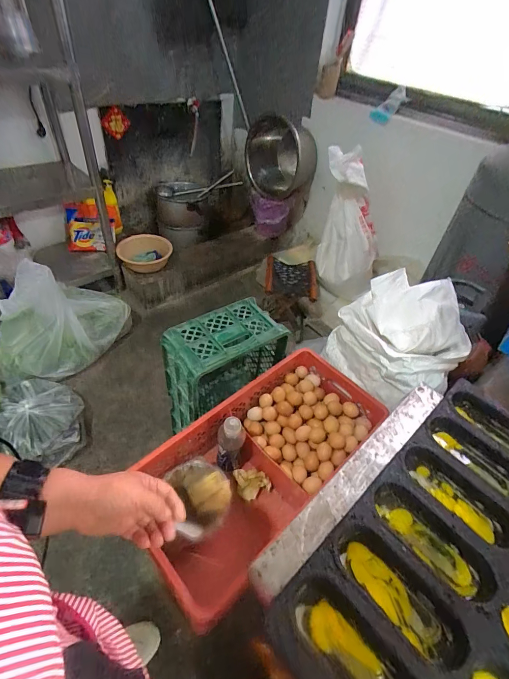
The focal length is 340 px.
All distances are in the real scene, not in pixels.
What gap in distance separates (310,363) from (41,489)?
844 millimetres

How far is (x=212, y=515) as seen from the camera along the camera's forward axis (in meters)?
0.77

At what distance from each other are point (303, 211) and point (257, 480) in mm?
1818

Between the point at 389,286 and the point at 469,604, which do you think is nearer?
the point at 469,604

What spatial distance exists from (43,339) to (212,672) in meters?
1.29

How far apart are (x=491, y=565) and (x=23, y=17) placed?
71.91 inches

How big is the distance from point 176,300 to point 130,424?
0.77m

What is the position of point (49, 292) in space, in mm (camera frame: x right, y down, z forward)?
(-783, -180, 1297)

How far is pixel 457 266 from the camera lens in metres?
1.34

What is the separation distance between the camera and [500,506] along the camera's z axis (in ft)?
1.81

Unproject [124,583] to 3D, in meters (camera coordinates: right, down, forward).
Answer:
(-0.403, 0.757, 1.055)

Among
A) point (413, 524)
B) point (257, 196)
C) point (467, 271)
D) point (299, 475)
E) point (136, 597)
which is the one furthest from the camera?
point (257, 196)

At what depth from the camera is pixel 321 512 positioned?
557mm

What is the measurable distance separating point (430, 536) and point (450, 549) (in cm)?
2.9

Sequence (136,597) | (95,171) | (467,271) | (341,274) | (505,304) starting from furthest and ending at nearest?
(341,274) > (95,171) > (467,271) > (505,304) > (136,597)

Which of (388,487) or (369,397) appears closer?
(388,487)

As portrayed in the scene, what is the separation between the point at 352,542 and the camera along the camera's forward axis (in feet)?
1.69

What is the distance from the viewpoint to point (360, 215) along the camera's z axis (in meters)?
1.66

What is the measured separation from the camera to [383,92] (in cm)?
170.2

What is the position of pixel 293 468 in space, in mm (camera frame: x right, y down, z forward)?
(105, 347, 919)

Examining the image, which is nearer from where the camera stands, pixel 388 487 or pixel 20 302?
pixel 388 487

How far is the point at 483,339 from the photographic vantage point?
1210 millimetres

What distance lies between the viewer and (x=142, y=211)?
209.1 cm
